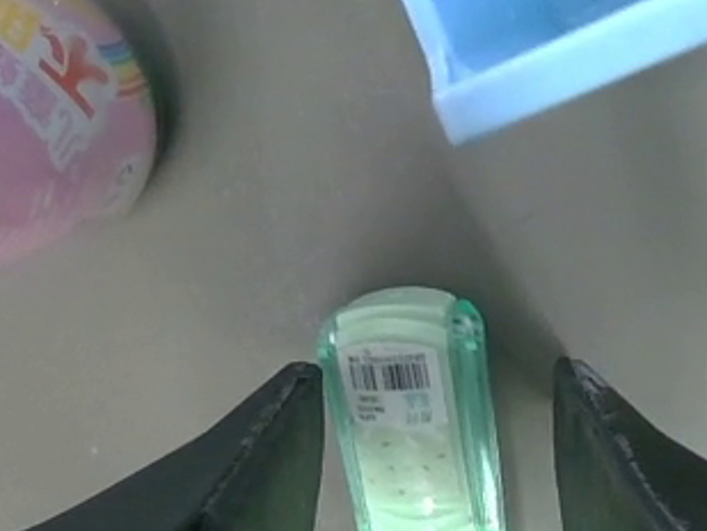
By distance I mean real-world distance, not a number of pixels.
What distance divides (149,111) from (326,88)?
0.092 ft

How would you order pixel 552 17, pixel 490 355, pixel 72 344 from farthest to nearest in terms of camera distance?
pixel 72 344
pixel 490 355
pixel 552 17

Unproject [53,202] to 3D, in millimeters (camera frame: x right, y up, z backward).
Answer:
(-41, 9, -126)

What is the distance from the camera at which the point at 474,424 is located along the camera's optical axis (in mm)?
139

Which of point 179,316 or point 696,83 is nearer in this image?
point 696,83

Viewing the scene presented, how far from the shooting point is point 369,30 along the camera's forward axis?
0.460ft

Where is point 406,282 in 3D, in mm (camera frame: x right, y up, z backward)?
(9, -3, -150)

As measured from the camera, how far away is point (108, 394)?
171 mm

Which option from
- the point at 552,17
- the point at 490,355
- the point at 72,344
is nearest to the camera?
the point at 552,17

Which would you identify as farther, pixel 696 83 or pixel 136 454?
pixel 136 454

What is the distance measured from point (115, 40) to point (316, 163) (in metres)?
0.036

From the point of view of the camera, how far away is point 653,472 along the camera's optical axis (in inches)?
3.70

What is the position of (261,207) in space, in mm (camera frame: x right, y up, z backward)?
(-15, 10, -153)

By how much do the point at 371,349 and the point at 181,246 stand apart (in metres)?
0.043

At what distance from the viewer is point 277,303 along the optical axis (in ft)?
0.515

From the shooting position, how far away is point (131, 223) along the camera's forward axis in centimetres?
16.0

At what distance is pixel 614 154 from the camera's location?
0.136m

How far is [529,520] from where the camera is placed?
15.7cm

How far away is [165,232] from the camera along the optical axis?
0.521 ft

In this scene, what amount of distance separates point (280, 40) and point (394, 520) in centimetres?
7.9

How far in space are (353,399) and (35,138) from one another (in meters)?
0.059

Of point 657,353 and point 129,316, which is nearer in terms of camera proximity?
point 657,353
